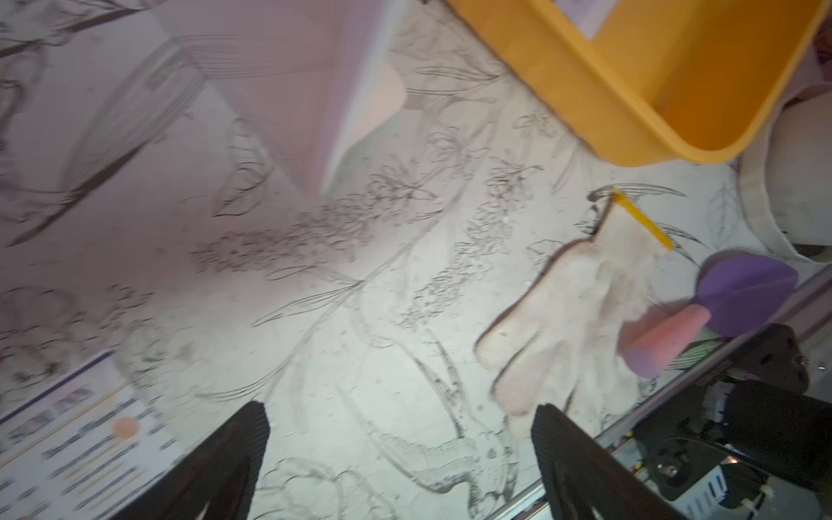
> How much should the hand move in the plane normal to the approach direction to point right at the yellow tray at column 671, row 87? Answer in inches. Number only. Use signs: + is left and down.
-9.7, -3.8
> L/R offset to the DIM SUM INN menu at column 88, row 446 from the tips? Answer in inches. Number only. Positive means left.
8.1
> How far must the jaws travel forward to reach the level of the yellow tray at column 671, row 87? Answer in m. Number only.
0.238
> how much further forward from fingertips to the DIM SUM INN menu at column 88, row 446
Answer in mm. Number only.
54
